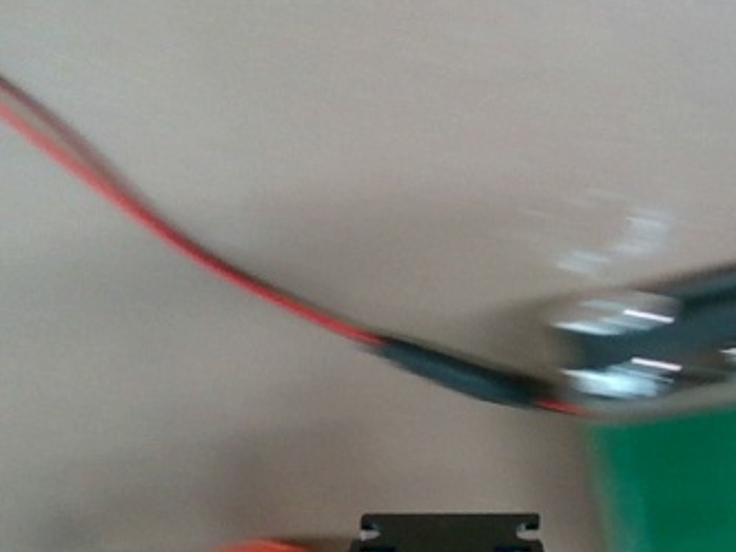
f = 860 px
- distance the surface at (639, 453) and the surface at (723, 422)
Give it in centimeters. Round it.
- 2 cm
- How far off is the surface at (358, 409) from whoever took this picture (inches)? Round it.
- 12 in
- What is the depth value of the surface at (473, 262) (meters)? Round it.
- 0.28 m
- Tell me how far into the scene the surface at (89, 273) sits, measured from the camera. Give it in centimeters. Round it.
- 30 cm
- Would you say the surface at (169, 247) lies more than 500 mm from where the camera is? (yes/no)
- No
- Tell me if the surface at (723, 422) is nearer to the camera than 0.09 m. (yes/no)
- No
